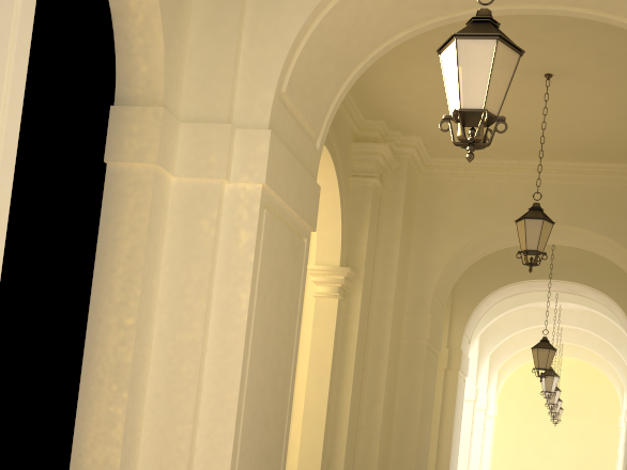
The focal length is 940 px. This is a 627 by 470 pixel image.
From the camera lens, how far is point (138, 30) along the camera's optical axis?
7.41 metres

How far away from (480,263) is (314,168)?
1187 cm

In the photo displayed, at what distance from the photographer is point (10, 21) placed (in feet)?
14.2

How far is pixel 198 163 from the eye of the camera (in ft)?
24.5

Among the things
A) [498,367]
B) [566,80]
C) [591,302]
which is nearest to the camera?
[566,80]

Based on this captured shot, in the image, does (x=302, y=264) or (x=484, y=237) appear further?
(x=484, y=237)

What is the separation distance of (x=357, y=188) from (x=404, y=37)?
5647 millimetres

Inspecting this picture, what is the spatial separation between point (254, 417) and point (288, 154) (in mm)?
2168

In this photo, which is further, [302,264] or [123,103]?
[302,264]

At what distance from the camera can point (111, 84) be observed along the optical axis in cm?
744

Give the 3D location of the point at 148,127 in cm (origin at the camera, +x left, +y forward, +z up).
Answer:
(122, 730, 77)

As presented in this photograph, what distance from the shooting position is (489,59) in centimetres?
536

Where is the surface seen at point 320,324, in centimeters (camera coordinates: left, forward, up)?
(-10, 1370, -130)

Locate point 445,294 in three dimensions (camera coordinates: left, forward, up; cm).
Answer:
(-234, 1655, -104)

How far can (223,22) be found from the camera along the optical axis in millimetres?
7744

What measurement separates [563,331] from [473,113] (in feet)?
90.8

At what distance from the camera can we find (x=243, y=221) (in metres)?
7.41

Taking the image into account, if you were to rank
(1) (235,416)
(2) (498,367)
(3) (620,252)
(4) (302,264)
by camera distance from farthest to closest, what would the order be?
(2) (498,367), (3) (620,252), (4) (302,264), (1) (235,416)

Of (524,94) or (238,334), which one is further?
(524,94)

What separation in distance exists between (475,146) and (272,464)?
3.68 m

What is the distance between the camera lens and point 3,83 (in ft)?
14.0

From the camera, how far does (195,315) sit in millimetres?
7215

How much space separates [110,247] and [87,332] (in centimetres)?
66
